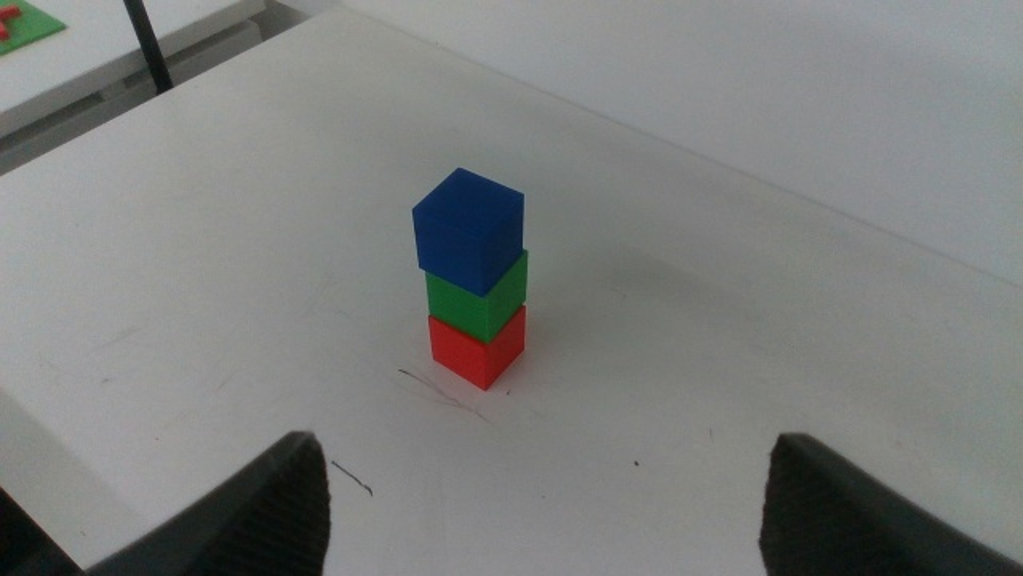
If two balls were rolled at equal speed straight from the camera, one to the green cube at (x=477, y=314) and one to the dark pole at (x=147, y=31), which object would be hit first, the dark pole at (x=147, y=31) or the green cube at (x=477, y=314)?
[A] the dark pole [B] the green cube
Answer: B
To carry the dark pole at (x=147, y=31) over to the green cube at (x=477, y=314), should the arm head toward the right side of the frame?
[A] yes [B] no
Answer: A
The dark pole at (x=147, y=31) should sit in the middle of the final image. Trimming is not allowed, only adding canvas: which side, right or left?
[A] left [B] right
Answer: A
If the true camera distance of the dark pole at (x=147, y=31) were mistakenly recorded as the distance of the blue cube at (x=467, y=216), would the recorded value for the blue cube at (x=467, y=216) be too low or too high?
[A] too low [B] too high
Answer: B
